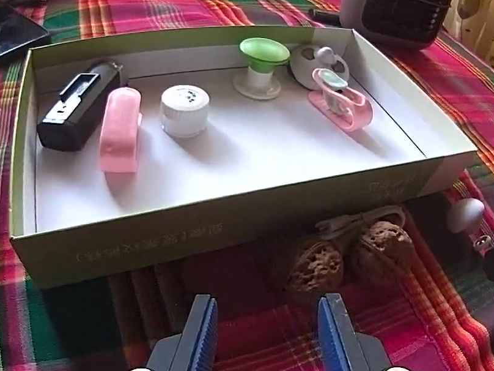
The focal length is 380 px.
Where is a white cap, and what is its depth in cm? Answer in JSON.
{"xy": [183, 110], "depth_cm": 19.1}
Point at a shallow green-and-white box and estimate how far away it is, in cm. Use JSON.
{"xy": [206, 240], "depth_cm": 15.2}
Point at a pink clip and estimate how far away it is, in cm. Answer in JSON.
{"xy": [121, 130], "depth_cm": 16.7}
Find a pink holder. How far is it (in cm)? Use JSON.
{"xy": [338, 93], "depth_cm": 23.1}
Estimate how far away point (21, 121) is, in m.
0.15
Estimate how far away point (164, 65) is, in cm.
23.4
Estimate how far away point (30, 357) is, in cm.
11.6
